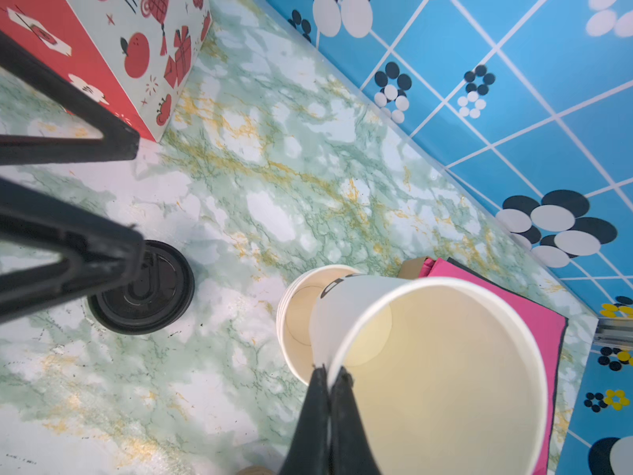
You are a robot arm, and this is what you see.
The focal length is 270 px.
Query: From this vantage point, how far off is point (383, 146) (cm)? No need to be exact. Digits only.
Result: 43
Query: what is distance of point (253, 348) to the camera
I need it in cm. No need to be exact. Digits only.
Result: 34
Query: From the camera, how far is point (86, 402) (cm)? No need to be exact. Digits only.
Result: 29
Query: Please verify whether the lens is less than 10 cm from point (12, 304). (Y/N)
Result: Y
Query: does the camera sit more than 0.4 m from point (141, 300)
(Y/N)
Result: N
